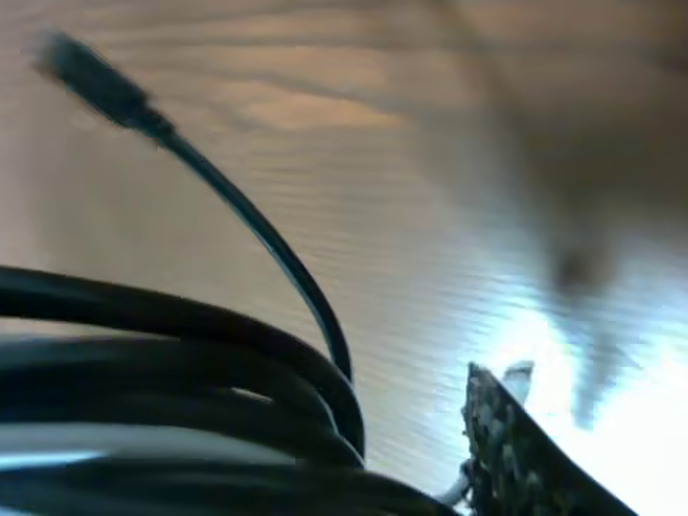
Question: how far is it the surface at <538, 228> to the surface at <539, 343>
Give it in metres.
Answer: Around 0.036 metres.

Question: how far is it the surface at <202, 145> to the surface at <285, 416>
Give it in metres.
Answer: Around 0.192 metres.

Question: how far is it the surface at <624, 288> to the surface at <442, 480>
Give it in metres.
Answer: Around 0.103 metres.

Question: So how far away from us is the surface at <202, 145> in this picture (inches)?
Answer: Around 9.5 inches.

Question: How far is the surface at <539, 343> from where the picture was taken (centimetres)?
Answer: Around 14.0 centimetres.

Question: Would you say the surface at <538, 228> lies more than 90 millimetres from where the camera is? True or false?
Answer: True.

